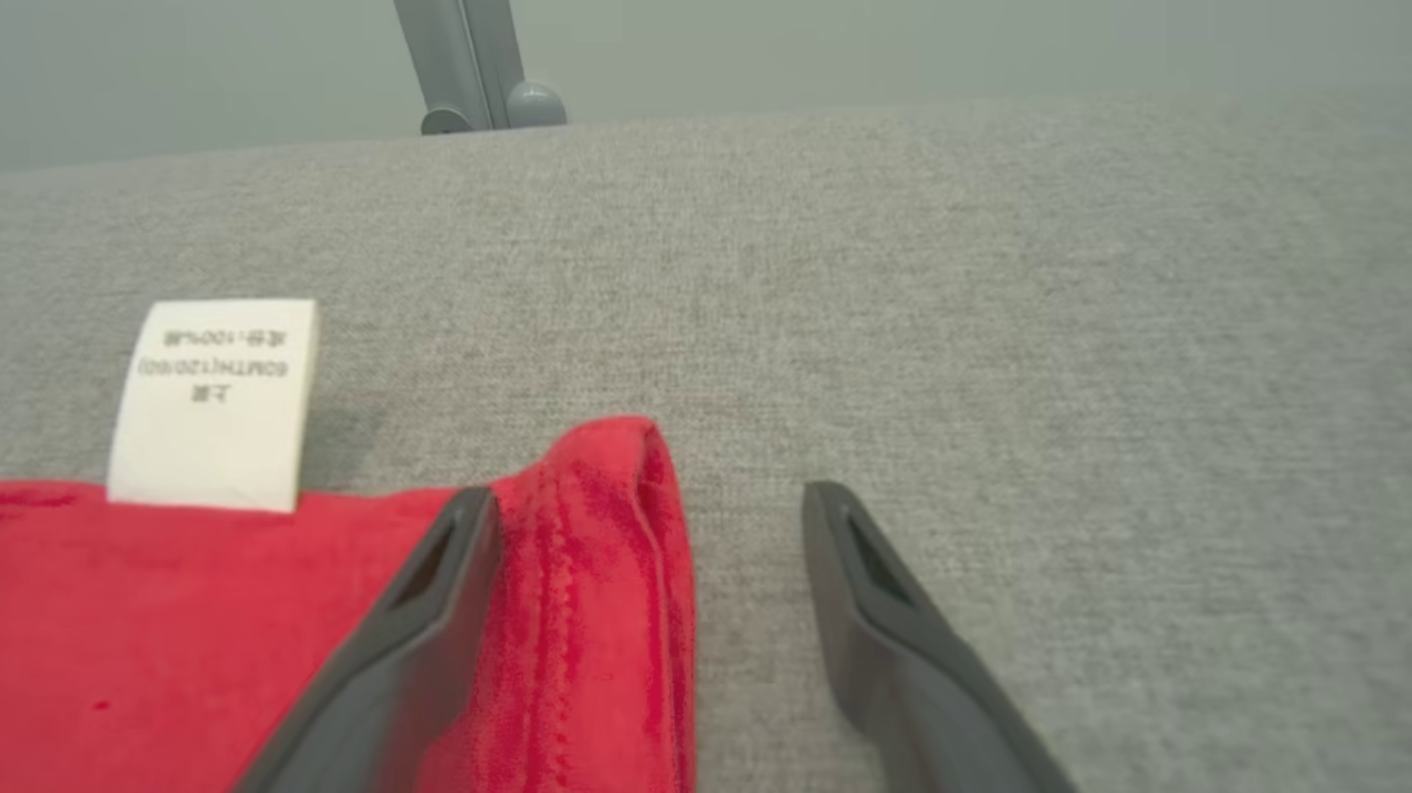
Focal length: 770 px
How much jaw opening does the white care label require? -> 1.1 in
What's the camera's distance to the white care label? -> 4.4 in from the camera.
